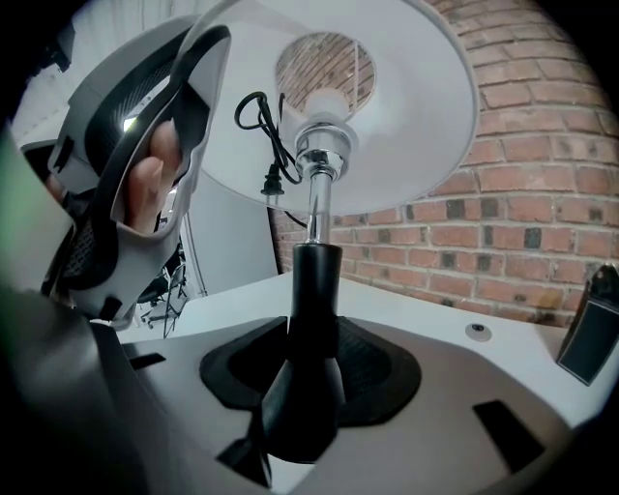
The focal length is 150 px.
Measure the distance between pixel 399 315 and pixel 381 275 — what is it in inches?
6.18

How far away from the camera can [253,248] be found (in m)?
0.91

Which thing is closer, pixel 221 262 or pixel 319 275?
pixel 319 275

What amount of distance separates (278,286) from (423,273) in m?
0.51

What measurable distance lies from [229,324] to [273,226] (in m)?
0.81

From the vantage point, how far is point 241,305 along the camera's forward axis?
44.4 cm

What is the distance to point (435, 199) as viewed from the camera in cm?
27.0

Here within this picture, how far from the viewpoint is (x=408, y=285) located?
363 millimetres

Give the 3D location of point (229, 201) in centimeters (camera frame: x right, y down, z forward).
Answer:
(-49.5, -26.8, 80.6)

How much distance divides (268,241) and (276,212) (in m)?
0.21

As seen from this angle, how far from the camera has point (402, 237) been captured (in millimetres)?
358

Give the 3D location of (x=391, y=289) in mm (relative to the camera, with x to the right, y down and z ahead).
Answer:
(250, 138, 410)

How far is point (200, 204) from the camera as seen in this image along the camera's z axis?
0.71 m

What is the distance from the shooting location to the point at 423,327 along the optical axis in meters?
0.24

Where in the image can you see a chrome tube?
(317, 199)

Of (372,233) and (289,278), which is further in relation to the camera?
(289,278)

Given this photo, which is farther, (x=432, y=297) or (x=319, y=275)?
(x=432, y=297)

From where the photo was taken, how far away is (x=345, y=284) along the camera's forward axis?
515 mm
